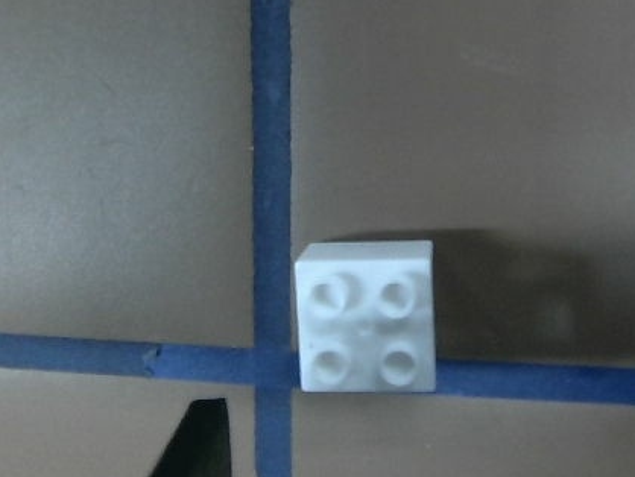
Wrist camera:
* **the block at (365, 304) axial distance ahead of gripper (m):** 0.007
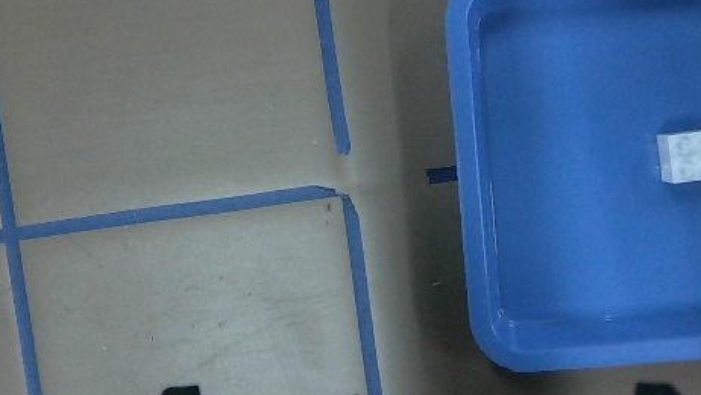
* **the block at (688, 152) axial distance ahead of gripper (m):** 0.307
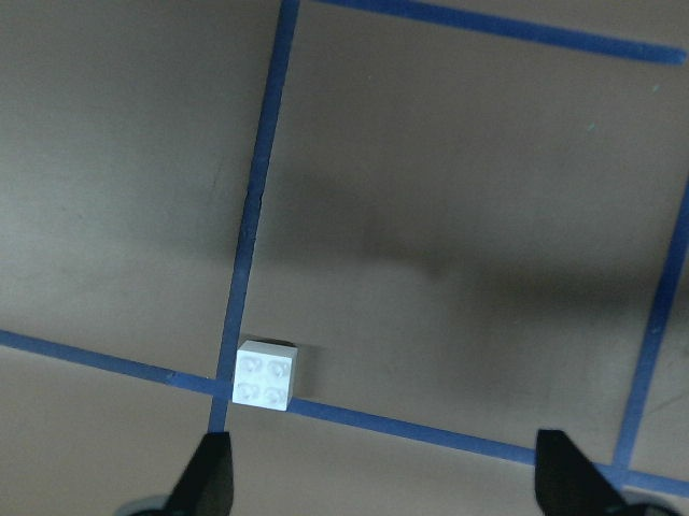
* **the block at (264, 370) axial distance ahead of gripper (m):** 0.124
